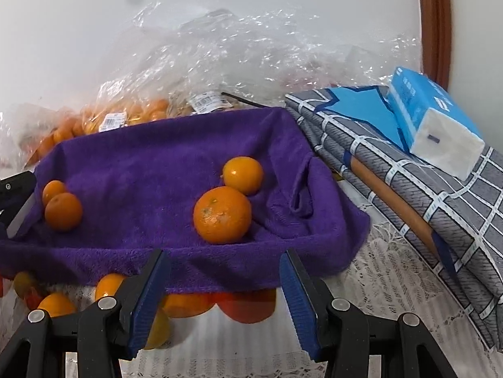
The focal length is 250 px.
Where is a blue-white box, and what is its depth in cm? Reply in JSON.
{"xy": [427, 102], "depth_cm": 16.6}
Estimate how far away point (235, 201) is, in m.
0.169
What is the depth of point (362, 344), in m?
0.052
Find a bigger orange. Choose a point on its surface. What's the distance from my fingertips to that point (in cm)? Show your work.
Where the fingertips would meet: at (226, 260), depth ≈ 12.9 cm
Bigger orange: at (222, 212), depth ≈ 16.5 cm
Ahead = object depth − fingertip depth = 16.5 − 12.9 = 3.6 cm
Right of the fingertips ≈ -0.2 cm
Down from the fingertips ≈ -2.3 cm
Straight-line distance = √(ahead² + right² + down²) = √(3.6² + (-0.2)² + (-2.3)²) = 4.3 cm
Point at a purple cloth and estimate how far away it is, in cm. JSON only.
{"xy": [138, 181], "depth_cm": 25.9}
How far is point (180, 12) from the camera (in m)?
0.354
